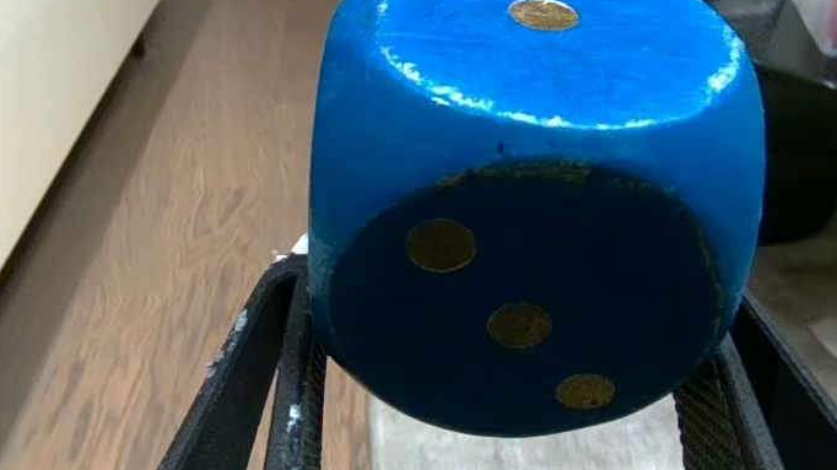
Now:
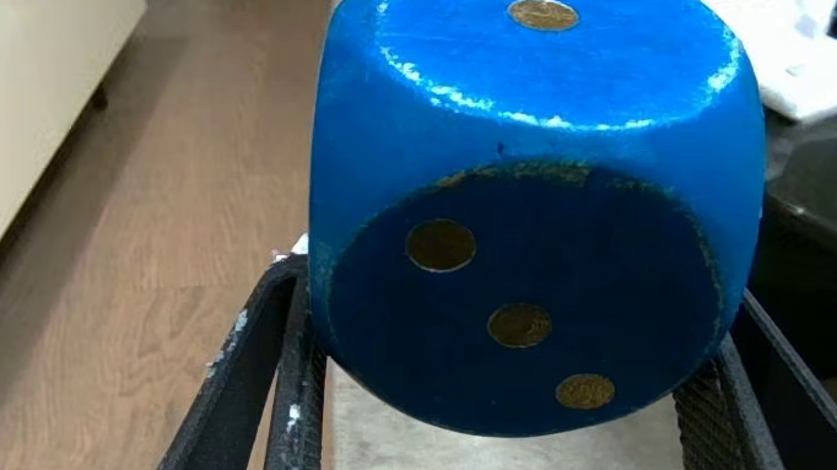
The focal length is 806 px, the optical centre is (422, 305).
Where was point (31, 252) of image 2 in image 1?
[92, 164]
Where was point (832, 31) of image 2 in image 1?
out of view
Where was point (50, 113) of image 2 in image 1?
[109, 45]
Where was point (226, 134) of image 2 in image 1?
[254, 74]
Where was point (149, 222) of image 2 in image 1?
[192, 141]
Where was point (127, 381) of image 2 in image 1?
[185, 256]
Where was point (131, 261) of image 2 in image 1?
[180, 171]
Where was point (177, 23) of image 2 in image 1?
out of view
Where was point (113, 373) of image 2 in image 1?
[173, 251]
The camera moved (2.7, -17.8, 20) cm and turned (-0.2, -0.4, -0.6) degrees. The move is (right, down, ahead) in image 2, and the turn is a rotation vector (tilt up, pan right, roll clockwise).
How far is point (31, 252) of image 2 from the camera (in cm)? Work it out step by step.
In image 1: (92, 164)
Lens distortion: small
Corrected for the turn = (92, 164) rotated by (0.2, 0.4, 0.6) degrees = (100, 158)
Parallax in y = 158 - 252 = -94 px
Pixels from centre = 158 - 305 = -147 px
Depth = (focal length * move down - pixels from centre * move ahead) / parallax = (806 * (-17.8) - (-147) * 20) / (-94) = (-14346.8 - (-2940)) / (-94) = -11406.8 / (-94) = 121.3 cm
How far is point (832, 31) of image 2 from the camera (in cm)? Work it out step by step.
In image 1: out of view, so can't triangulate
Estimated depth ~ 74.5 cm
